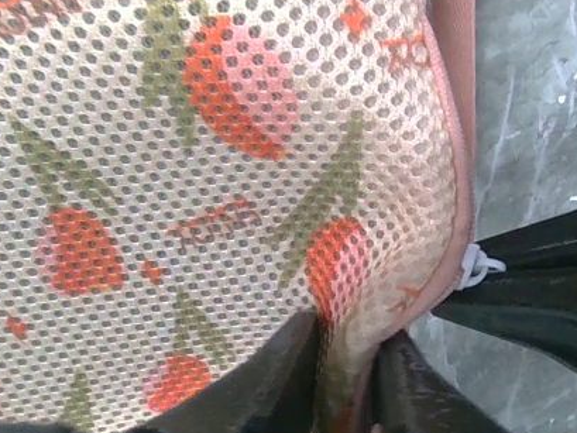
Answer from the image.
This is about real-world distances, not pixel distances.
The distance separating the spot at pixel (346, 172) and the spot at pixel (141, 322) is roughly 6 cm.
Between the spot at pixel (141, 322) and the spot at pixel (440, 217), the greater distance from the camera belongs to the spot at pixel (141, 322).
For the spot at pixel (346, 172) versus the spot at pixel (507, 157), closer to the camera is the spot at pixel (346, 172).
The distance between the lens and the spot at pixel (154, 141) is 13 cm.
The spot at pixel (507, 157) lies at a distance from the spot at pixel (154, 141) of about 11 cm.
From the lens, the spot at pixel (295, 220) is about 14 cm away.
